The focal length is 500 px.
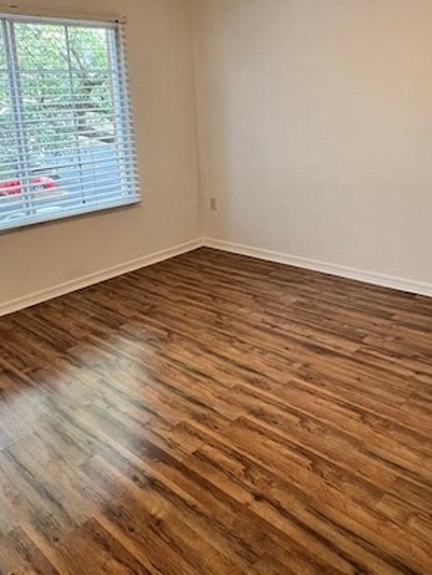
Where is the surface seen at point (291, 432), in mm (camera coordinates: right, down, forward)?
(309, 566, 2240)

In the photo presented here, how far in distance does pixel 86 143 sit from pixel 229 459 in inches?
102

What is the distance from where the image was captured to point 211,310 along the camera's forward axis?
3414 millimetres

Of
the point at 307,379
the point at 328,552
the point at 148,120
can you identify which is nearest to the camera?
the point at 328,552

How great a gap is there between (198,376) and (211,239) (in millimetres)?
2290

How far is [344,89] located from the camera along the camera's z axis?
133 inches

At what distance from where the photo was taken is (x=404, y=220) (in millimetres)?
3403

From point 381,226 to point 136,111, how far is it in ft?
6.94

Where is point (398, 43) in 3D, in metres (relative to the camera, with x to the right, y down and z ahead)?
(1.18, -1.58, 3.01)

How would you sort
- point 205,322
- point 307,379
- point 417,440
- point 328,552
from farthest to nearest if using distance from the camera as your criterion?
point 205,322, point 307,379, point 417,440, point 328,552

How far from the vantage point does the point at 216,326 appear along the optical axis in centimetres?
318

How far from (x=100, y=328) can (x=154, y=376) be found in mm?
730

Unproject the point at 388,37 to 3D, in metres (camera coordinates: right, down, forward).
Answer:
(1.12, -1.64, 3.04)

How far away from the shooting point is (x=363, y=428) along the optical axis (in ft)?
7.36

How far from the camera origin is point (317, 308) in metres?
3.35

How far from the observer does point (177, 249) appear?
4618 mm

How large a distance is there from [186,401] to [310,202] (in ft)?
6.71

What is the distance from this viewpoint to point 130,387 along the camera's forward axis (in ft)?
8.56

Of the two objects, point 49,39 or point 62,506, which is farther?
point 49,39

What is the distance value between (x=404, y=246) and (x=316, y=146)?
97cm

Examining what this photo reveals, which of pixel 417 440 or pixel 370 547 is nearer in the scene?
pixel 370 547

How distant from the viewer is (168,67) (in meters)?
4.08

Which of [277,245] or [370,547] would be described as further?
[277,245]
